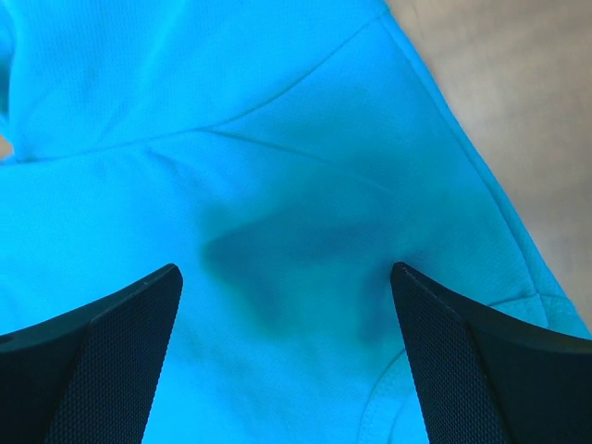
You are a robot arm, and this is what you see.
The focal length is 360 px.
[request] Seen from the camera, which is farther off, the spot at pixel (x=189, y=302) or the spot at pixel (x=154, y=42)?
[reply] the spot at pixel (x=189, y=302)
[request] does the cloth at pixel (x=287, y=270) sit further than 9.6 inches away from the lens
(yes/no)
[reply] no
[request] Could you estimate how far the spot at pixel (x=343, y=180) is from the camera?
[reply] 5.7 inches
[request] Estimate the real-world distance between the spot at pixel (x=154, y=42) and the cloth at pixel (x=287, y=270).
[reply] 4.3 inches
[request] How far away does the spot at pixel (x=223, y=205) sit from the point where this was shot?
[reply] 6.1 inches
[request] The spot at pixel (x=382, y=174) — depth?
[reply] 5.6 inches
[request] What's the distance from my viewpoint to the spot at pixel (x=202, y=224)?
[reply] 6.3 inches
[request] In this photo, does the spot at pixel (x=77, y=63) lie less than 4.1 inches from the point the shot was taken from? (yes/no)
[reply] no
